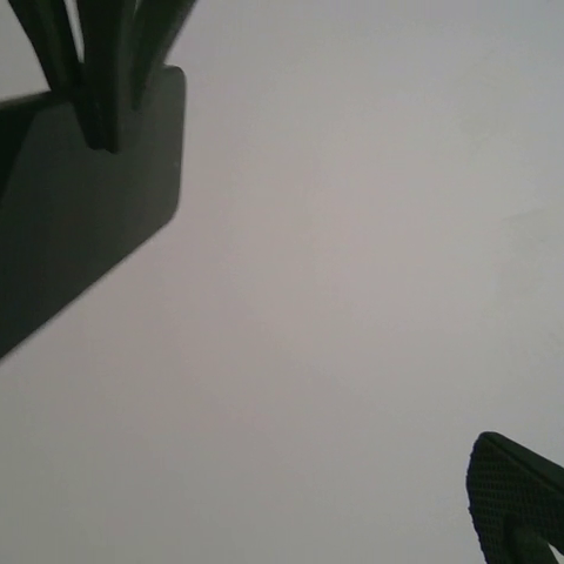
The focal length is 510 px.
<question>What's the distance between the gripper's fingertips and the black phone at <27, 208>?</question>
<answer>roughly 88 millimetres</answer>
